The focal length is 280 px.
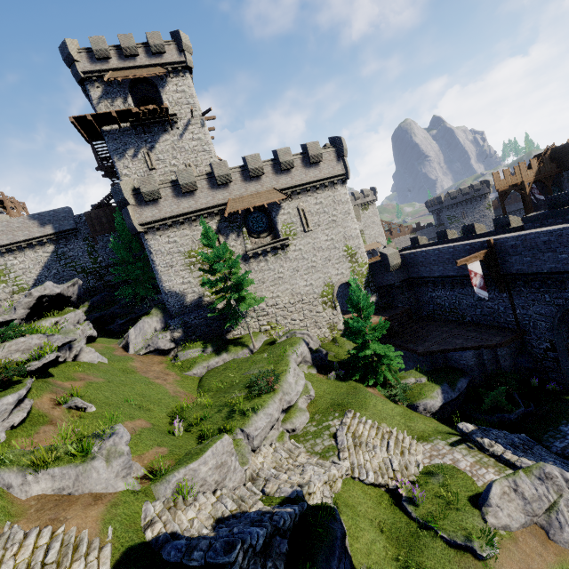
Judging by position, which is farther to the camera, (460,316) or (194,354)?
(460,316)

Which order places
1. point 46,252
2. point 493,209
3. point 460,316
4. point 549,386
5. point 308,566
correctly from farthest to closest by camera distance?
point 493,209
point 46,252
point 460,316
point 549,386
point 308,566

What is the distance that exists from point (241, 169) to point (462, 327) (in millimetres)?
23459

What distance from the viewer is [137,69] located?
1095 inches

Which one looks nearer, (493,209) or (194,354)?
(194,354)

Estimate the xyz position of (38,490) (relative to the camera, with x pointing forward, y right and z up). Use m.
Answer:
(7.74, -6.69, -5.60)

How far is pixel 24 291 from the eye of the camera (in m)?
32.0

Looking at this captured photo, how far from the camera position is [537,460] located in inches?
494

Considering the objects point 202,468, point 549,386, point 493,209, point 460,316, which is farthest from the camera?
point 493,209

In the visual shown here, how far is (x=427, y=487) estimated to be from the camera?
39.0 ft

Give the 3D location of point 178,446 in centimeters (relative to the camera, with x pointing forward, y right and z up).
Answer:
(1176, -439, -671)

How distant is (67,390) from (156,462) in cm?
618

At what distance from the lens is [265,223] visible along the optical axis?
27.1 m

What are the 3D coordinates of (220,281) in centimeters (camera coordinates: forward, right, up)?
(2127, -482, 23)

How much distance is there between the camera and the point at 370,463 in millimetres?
13016

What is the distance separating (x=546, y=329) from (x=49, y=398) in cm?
2841

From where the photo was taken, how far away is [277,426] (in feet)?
50.4

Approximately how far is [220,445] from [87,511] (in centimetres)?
434

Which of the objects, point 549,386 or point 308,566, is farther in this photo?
point 549,386

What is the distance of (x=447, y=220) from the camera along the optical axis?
6806cm

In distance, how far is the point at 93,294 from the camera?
33781 mm

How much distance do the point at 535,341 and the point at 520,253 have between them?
6.62 m

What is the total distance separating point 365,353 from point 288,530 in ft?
42.3
